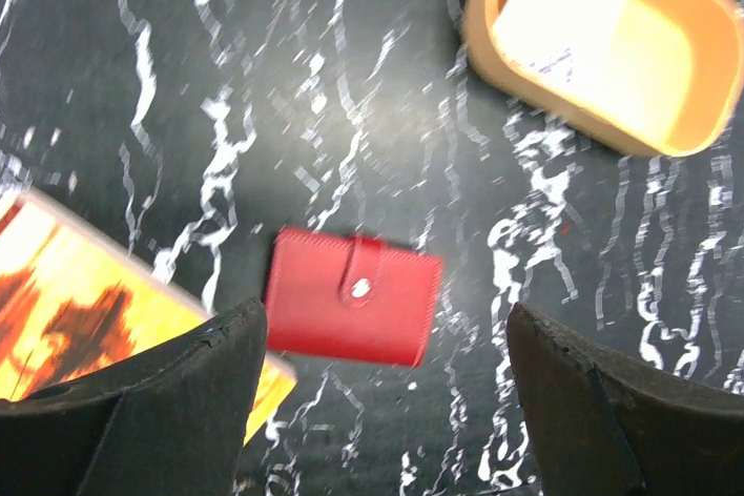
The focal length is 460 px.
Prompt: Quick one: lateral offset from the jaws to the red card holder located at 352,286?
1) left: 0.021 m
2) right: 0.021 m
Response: 1)

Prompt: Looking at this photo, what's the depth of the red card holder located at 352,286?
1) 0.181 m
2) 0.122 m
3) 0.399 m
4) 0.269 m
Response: 4)

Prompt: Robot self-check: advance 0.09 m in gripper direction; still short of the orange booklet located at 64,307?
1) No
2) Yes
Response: 1)

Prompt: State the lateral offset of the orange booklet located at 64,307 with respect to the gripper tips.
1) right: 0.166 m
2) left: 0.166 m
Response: 2)

